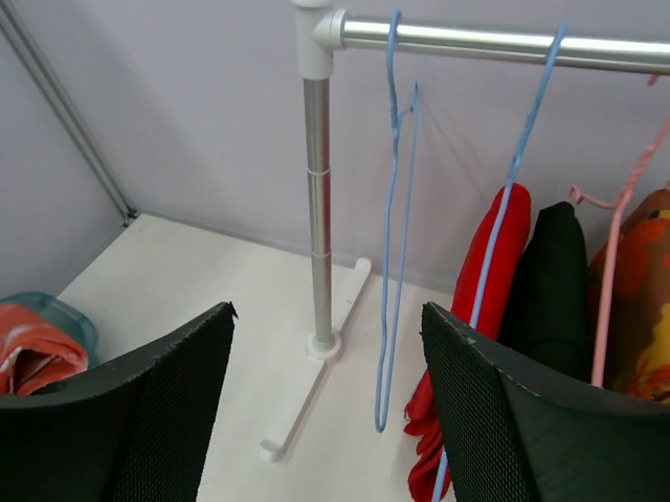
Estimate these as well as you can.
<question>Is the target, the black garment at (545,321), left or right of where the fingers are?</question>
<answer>Right.</answer>
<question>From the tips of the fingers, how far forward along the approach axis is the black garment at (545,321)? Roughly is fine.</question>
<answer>9 centimetres.</answer>
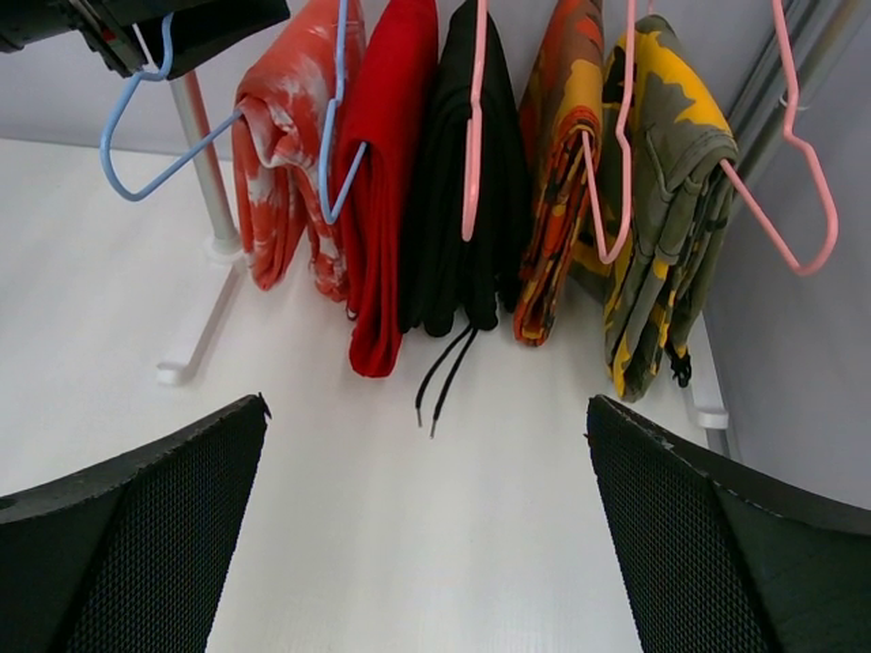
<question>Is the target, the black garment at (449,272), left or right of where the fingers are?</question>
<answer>Right.</answer>
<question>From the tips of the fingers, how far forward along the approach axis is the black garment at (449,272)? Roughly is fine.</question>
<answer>27 centimetres.</answer>
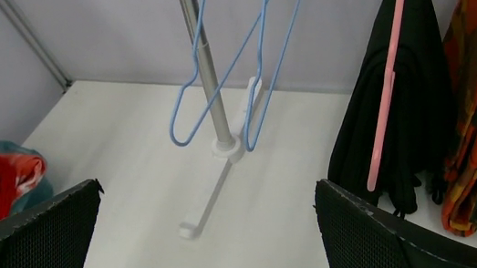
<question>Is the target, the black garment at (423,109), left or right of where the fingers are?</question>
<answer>Right.</answer>
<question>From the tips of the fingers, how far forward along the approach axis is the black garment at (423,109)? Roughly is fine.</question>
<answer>17 centimetres.</answer>
